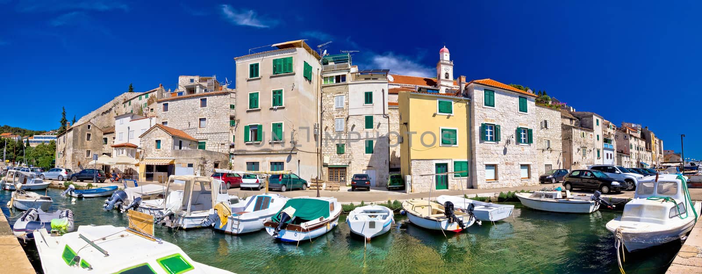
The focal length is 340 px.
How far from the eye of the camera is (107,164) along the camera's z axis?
30.5 m

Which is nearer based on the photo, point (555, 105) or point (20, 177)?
point (20, 177)

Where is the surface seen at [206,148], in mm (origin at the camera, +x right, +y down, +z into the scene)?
(-15333, 1190, 35719)

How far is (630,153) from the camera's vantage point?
175 feet

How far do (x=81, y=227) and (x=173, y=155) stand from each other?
24.5 metres

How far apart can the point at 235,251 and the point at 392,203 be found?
8962 millimetres

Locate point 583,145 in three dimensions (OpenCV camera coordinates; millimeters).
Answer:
(26444, 974, 38219)

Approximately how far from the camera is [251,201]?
52.7ft

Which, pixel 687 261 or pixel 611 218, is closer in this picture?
pixel 687 261

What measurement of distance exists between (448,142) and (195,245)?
1820 cm

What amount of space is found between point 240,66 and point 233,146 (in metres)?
9.38

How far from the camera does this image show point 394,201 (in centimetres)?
1797

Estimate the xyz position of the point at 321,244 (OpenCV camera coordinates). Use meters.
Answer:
(-1.06, 3.85, 12.05)

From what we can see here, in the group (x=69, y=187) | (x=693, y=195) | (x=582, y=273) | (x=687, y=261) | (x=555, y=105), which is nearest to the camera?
(x=687, y=261)

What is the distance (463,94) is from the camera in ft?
85.9

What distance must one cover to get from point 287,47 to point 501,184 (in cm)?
2165

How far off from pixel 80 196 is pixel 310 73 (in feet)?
64.2

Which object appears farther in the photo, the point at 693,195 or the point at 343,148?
the point at 343,148

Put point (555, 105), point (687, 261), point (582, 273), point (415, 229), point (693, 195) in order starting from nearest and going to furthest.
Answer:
point (687, 261), point (582, 273), point (415, 229), point (693, 195), point (555, 105)

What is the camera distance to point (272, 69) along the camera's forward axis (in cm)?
2920

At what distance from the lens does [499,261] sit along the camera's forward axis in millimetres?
10148

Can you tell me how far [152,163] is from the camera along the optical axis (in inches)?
1177

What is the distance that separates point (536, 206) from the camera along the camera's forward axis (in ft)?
58.8
